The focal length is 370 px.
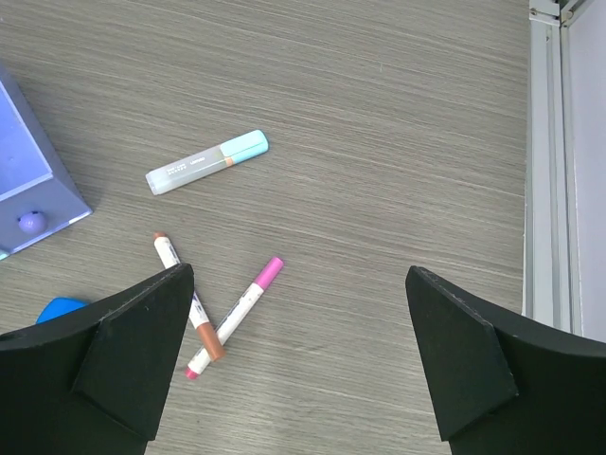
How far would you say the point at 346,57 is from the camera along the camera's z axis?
0.418 metres

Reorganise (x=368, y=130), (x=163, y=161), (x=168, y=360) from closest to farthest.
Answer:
(x=168, y=360) < (x=163, y=161) < (x=368, y=130)

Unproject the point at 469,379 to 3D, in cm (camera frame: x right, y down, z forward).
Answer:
(4.1, 3.8, 9.3)

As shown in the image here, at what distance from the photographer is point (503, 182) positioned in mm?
394

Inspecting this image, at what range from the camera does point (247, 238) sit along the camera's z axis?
344 millimetres

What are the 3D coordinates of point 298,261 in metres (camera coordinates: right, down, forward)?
(-0.005, 0.031, 0.344)

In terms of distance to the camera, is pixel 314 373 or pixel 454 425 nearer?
pixel 454 425

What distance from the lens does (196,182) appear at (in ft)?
1.164

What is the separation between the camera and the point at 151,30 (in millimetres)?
398

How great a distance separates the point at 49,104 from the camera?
36.0 cm

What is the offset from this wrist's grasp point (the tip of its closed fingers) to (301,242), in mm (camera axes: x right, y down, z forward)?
(0, -4, 200)

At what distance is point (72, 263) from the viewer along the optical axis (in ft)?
1.050

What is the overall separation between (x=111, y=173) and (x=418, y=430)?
35.9 centimetres

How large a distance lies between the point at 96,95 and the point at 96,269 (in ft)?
0.585

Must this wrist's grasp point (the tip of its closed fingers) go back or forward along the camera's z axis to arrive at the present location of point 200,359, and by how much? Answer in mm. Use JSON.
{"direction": "forward", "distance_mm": 149}

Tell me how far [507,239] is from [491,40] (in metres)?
0.255

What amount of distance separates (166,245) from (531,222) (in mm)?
376

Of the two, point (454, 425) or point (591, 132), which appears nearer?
point (454, 425)

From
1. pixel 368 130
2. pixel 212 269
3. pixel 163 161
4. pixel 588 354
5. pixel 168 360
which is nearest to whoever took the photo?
pixel 588 354

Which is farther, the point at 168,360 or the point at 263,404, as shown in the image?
the point at 263,404

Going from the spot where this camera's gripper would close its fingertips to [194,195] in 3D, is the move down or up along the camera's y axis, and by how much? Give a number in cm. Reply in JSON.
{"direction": "up", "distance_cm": 4.8}

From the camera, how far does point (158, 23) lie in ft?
1.320

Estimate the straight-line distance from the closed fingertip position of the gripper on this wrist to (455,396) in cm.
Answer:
7.2

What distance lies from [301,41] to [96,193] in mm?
272

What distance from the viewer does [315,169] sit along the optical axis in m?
0.373

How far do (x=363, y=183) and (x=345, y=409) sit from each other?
0.684 ft

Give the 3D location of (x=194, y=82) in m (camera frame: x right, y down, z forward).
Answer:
(-0.115, -0.150, 0.386)
